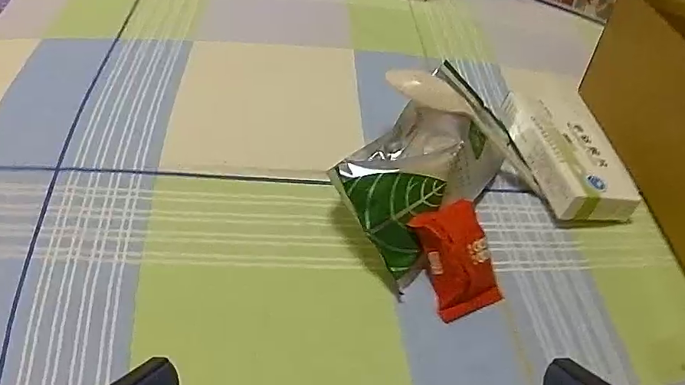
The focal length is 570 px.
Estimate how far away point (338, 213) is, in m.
0.354
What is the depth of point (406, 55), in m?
0.497
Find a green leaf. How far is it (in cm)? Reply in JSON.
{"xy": [401, 198], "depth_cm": 32.0}
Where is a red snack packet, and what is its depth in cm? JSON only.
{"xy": [462, 267], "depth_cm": 31.0}
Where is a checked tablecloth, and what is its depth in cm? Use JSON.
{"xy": [236, 290], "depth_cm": 30.1}
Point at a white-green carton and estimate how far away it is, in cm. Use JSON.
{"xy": [573, 168], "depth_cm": 38.3}
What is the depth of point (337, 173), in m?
0.314
